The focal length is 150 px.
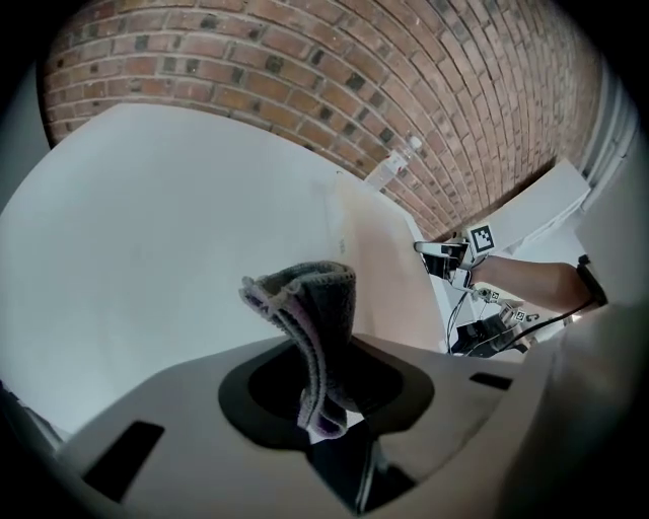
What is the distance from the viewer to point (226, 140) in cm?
24.3

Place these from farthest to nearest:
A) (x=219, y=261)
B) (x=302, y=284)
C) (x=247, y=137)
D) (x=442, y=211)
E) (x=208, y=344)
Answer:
1. (x=442, y=211)
2. (x=247, y=137)
3. (x=219, y=261)
4. (x=208, y=344)
5. (x=302, y=284)

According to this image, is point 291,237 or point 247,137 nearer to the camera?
point 291,237

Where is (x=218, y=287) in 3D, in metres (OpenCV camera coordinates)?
(-0.111, 0.029, 0.143)

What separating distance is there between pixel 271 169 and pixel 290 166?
5.8 cm

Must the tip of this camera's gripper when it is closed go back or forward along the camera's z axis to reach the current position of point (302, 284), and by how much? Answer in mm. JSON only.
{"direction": "back", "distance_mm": 35}

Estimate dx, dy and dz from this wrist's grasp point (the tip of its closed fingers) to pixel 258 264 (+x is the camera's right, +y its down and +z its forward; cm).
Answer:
(-8.8, -4.8, 7.1)

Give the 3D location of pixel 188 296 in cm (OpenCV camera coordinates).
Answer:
(-13.4, 3.6, 12.1)

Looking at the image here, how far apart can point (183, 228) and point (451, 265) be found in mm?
513

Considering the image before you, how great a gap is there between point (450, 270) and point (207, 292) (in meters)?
0.461

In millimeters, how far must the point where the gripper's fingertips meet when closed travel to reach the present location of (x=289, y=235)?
160

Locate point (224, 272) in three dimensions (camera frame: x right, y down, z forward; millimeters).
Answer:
(-109, 14, 154)

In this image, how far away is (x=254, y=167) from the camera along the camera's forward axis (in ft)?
0.821

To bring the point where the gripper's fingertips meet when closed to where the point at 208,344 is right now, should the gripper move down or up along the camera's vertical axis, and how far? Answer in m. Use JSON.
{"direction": "down", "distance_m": 0.026}

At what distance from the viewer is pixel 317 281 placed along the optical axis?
7.6cm

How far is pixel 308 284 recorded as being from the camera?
0.246ft

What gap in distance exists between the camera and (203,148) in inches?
7.96

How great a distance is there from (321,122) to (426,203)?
65.2cm

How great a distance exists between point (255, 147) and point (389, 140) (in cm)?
41.9

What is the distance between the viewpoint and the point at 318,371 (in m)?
0.079

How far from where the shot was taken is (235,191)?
8.14 inches

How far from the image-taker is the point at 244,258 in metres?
0.174

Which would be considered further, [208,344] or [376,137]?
[376,137]

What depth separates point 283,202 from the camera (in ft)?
0.826

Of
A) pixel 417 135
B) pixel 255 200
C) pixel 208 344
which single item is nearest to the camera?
pixel 208 344
